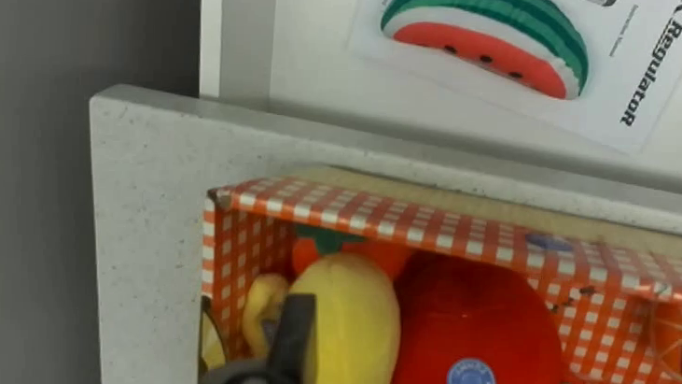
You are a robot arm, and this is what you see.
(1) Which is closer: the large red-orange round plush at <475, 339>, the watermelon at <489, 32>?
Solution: the large red-orange round plush
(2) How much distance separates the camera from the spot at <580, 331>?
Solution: around 34.2 cm
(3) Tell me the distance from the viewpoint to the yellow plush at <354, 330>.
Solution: around 26.1 cm
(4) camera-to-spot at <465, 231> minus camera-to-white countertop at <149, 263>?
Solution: around -15.0 cm
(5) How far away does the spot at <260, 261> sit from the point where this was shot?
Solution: around 30.4 cm
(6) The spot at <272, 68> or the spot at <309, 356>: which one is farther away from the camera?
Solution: the spot at <272, 68>
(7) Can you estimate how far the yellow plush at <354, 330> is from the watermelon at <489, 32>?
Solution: around 22.6 cm
